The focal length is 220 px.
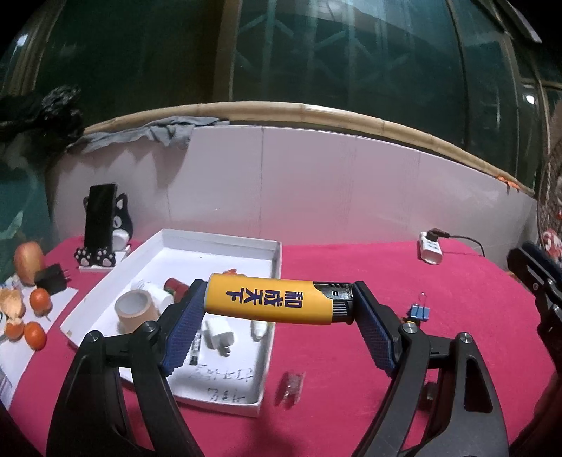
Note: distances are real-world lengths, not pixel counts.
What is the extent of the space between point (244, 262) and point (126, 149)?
34.6cm

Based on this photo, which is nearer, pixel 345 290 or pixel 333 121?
pixel 345 290

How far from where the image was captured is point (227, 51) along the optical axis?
0.39 metres

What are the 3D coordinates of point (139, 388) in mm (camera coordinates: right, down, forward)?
(-40, 46, 40)

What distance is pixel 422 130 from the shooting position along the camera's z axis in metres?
0.63

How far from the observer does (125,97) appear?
1.458ft

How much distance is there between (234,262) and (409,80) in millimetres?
867

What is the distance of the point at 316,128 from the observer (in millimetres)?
428

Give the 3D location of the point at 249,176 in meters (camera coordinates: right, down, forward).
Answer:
(-0.057, -0.103, 0.413)

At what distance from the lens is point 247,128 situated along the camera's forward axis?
0.38 metres

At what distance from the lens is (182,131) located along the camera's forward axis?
13.65 inches

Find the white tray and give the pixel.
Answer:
(224, 401)

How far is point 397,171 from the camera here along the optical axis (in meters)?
0.45

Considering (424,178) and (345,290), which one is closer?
(345,290)

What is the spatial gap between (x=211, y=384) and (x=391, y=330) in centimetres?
19.1

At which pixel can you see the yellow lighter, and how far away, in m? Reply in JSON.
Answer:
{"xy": [268, 303], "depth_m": 0.103}

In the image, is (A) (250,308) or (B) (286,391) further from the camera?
(B) (286,391)

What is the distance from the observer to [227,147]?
1.265 feet

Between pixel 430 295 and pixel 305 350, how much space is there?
0.26m
